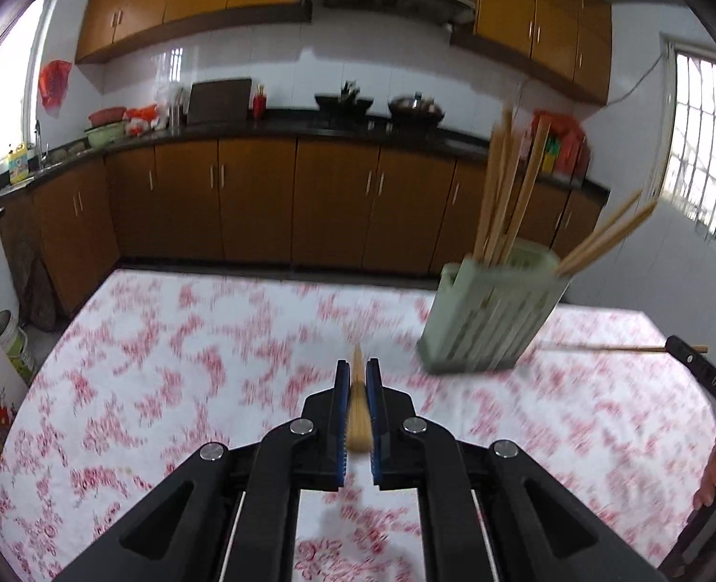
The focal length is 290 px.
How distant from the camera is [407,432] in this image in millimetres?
77

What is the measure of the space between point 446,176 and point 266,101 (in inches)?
47.15

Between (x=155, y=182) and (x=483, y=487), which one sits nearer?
(x=483, y=487)

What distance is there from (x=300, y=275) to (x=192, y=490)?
1547mm

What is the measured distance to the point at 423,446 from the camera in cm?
7.0

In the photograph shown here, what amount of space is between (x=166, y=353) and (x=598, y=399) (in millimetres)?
560

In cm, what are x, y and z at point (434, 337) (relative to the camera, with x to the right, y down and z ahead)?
(8.1, 4.9, 29.7)

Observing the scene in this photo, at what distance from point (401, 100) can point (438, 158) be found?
0.406 meters

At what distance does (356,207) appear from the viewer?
139.2 centimetres

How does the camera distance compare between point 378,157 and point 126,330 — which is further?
point 378,157

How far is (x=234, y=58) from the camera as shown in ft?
4.240

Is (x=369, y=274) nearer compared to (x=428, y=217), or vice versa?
(x=428, y=217)

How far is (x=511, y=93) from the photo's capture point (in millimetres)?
1496

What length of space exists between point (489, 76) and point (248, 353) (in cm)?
215.6

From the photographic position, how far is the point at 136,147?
1.053 m

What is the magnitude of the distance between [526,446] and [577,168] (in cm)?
206.6

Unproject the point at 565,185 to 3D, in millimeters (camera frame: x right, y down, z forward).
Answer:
(1236, -636, 1343)

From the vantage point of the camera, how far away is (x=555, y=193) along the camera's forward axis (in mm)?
1370

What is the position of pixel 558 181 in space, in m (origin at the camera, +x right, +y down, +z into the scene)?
(1.181, -0.651, 1.346)

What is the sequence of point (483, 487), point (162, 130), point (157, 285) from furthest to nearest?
1. point (162, 130)
2. point (157, 285)
3. point (483, 487)

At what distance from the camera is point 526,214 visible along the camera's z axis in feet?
4.739

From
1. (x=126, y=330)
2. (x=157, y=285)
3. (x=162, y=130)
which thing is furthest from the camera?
(x=162, y=130)

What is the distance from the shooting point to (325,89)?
1.490m
